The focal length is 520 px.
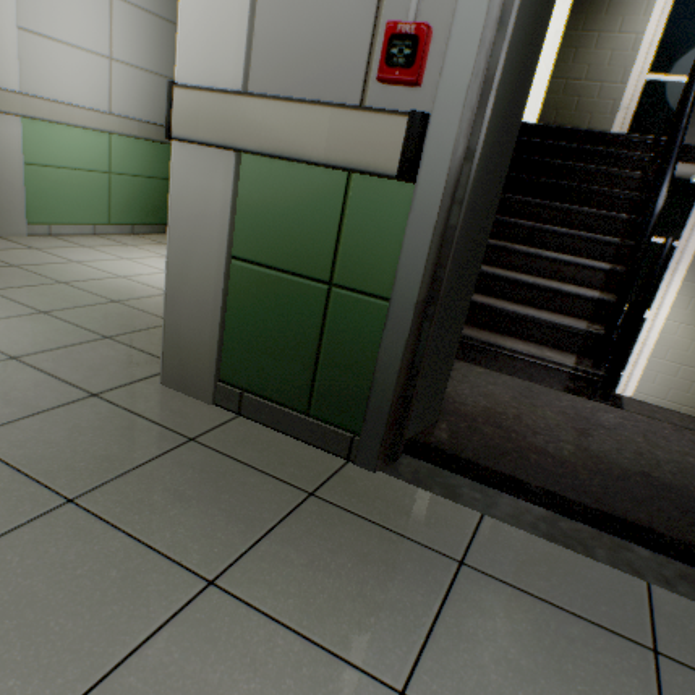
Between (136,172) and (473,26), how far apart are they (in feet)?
16.4

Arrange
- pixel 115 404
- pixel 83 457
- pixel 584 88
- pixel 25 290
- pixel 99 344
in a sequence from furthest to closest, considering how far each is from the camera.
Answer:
1. pixel 584 88
2. pixel 25 290
3. pixel 99 344
4. pixel 115 404
5. pixel 83 457

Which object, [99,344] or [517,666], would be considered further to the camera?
[99,344]

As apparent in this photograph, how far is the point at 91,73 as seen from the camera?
16.0 feet

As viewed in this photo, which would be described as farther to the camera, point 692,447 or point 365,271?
point 692,447

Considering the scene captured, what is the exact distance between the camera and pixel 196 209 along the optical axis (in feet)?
6.39

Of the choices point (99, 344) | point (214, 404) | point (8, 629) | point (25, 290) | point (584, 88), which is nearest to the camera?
point (8, 629)

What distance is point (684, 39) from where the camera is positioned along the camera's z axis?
6.48 m

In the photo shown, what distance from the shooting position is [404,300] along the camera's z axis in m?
1.67

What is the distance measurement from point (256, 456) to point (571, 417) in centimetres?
179

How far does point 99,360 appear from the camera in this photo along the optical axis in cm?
233

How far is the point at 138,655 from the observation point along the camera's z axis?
973 millimetres

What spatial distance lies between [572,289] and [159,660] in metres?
3.40

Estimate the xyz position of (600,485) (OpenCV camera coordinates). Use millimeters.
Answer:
(1006, 562, 2089)

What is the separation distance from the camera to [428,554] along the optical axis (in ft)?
4.79

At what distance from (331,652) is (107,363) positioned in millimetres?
1735

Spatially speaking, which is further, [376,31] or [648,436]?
[648,436]

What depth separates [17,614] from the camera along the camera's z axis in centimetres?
100

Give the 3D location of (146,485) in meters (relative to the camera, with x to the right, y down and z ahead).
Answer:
(-0.61, 0.42, 1.51)

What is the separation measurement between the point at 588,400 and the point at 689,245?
465 centimetres

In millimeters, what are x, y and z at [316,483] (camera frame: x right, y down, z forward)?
(-107, 464, 1702)

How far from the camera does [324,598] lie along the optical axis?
1.22 m

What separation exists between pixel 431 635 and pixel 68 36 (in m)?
5.45
